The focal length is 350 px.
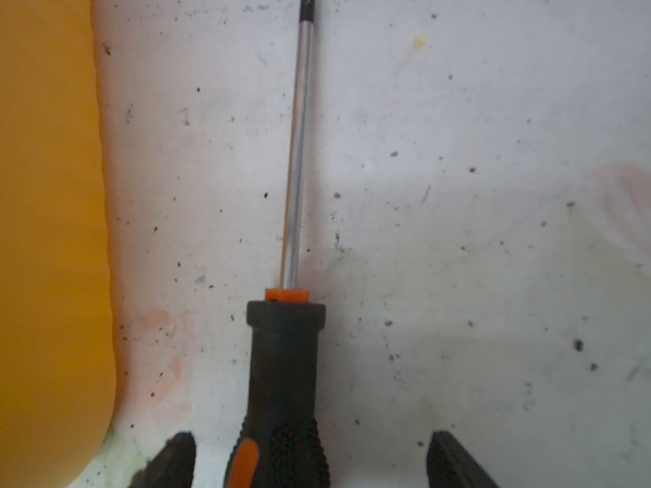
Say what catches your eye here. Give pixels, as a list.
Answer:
- screwdriver (282, 370)

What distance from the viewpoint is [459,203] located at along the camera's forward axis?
0.117 m

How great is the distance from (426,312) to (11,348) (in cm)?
11.7

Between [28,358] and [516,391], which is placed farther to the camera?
[516,391]

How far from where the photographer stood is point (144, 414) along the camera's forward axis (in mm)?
131

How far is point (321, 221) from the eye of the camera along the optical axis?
125 millimetres

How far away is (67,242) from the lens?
0.109 meters

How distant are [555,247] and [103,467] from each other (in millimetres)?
180

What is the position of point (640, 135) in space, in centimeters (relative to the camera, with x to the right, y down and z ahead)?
(9.4, -3.0, 10.8)

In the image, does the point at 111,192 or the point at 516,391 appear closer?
the point at 516,391

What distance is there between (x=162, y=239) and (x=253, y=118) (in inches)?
2.20

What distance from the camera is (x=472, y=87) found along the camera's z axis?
11.8 centimetres

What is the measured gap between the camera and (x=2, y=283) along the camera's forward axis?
8.5cm

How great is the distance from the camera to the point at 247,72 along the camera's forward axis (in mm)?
133

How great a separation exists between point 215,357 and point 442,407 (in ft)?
0.262

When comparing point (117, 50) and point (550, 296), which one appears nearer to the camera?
point (550, 296)

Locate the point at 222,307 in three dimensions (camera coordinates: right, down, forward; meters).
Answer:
(-0.038, 0.022, 0.128)

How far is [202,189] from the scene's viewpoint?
13.3cm
